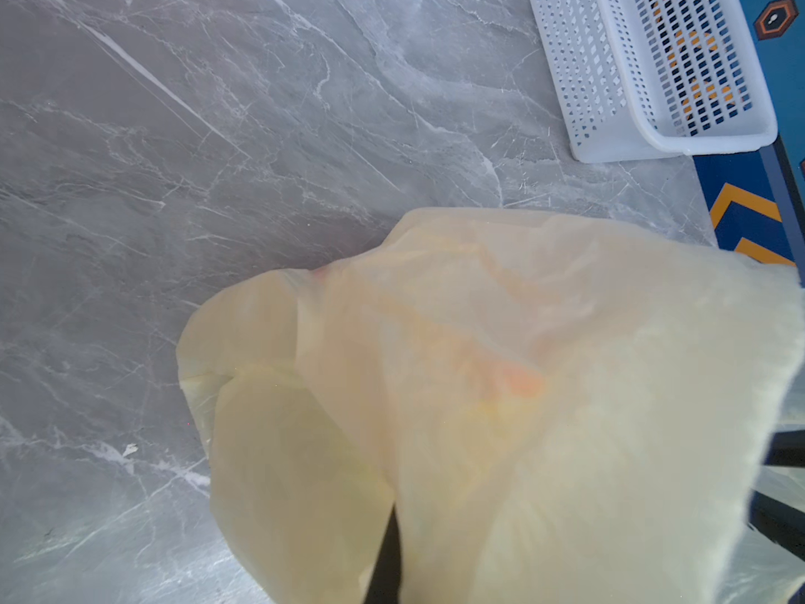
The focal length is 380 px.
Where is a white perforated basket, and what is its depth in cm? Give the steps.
Location: (659, 80)
Endpoints: (550, 64), (754, 50)
Span in the image = sqrt((754 - 550)**2 + (64 - 50)**2) = 204 px
Physical span ~ 25.4 cm
Distance = focal length * physical span / span in the image = 380 * 25.4 / 204 = 47.3 cm
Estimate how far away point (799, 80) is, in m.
0.50
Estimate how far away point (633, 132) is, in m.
0.35
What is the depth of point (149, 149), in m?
0.27
